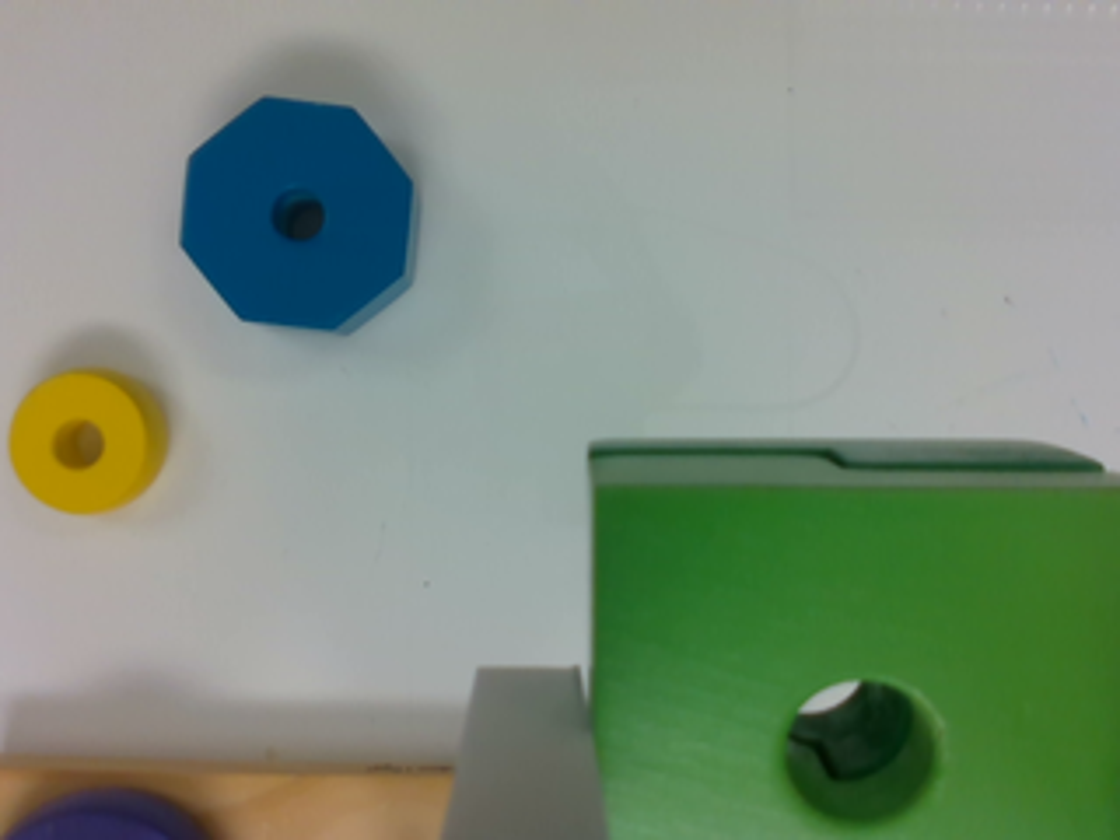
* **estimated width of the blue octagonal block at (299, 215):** 6.9 cm.
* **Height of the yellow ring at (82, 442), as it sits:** 1.8 cm.
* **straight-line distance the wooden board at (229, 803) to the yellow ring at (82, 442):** 12.8 cm.
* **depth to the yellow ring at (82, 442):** 36.1 cm.
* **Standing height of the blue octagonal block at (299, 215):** 2.8 cm.
